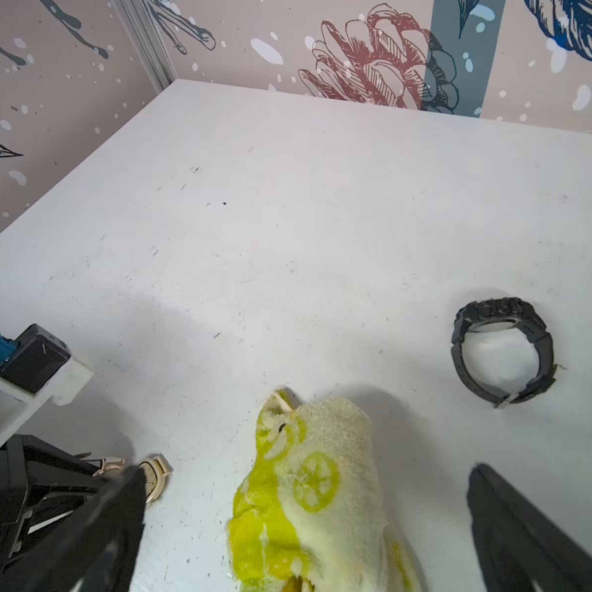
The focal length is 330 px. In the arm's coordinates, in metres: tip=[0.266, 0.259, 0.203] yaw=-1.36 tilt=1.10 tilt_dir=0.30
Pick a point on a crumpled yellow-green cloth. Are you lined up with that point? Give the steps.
Crumpled yellow-green cloth: at (313, 487)
Where the gripper would land, going straight down: (344, 515)
Gap right in the image ≈ -0.019 m
Gap up in the image ≈ 0.013 m
Image right, in the arm's axes = (cos(yaw), sin(yaw)) = (cos(-1.36), sin(-1.36)) = (0.209, -0.978)
Image up, in the arm's axes = (-sin(yaw), cos(yaw)) = (0.978, 0.209)
Move = gap right × image right + gap up × image up = -0.019 × (0.209, -0.978) + 0.013 × (0.978, 0.209) = (0.009, 0.021) m
Target = tip + move = (0.266, 0.259) + (0.009, 0.021) = (0.275, 0.280) m
Distance to move = √(0.009² + 0.021²) = 0.023 m
Lined up (within 0.02 m)? 0.023 ≥ 0.02, so no
